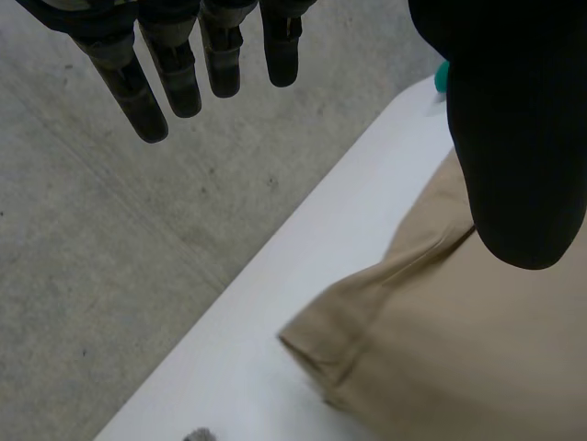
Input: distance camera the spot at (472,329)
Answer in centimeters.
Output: approximately 23.3cm
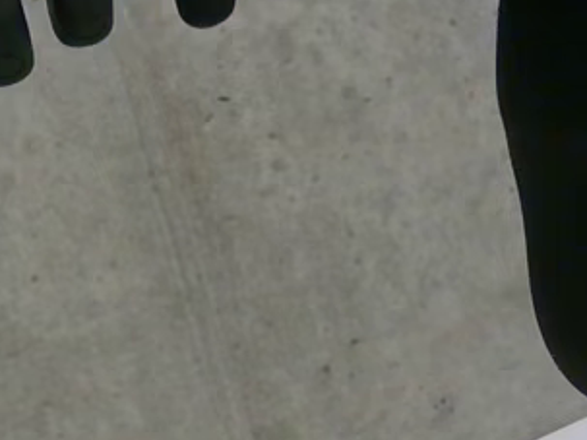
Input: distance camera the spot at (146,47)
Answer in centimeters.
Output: approximately 68.9cm
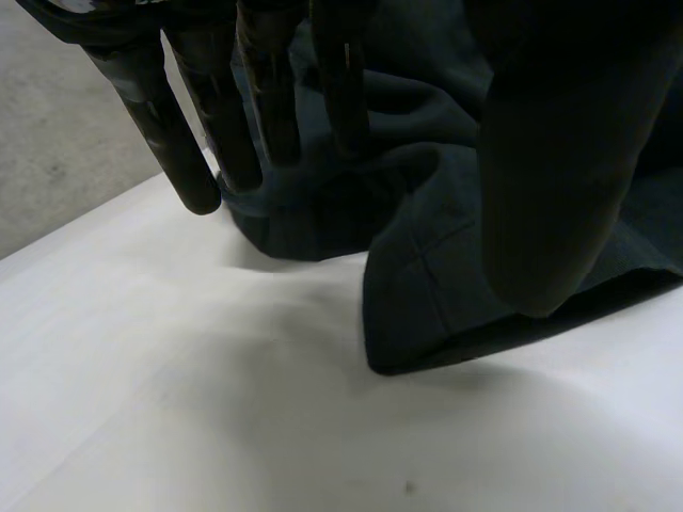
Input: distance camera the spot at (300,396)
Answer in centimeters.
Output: approximately 19.5cm
